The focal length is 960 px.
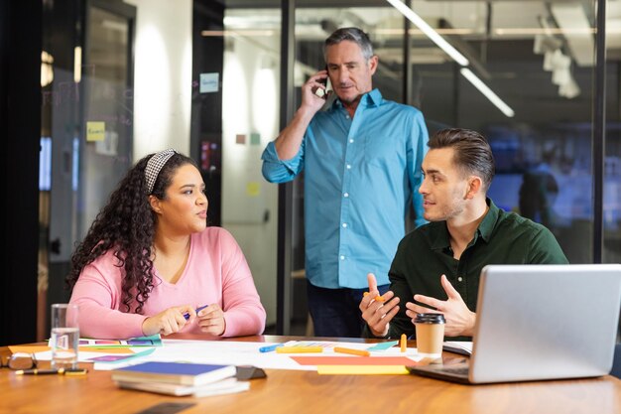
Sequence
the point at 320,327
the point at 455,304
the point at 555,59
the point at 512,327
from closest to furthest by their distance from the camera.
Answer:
the point at 512,327
the point at 455,304
the point at 320,327
the point at 555,59

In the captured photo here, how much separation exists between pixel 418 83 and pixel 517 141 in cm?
60

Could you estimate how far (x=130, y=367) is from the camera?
2049mm

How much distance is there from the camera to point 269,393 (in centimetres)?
200

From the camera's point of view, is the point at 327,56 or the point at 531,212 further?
the point at 531,212

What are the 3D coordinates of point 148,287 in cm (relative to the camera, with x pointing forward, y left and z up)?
(316, 53, -26)

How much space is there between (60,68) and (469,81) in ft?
7.71

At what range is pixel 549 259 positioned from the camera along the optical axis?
2.98 meters

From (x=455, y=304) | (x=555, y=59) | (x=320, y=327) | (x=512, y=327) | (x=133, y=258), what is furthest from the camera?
(x=555, y=59)

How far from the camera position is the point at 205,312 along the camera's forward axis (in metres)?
2.93

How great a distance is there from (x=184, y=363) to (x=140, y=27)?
145 inches

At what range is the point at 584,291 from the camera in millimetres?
2170

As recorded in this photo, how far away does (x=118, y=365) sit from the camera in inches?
92.0

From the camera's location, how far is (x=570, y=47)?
4.87m

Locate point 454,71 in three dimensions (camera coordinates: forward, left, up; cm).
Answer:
(505, -76, 71)

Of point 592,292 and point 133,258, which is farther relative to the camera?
point 133,258

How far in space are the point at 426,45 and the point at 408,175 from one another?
1143 mm

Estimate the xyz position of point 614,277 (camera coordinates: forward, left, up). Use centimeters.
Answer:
(221, -70, -16)

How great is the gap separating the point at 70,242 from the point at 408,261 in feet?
9.65

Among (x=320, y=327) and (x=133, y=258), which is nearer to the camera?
(x=133, y=258)

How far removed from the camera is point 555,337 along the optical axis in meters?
2.18

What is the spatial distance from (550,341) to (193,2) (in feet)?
12.1

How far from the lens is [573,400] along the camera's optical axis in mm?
2021
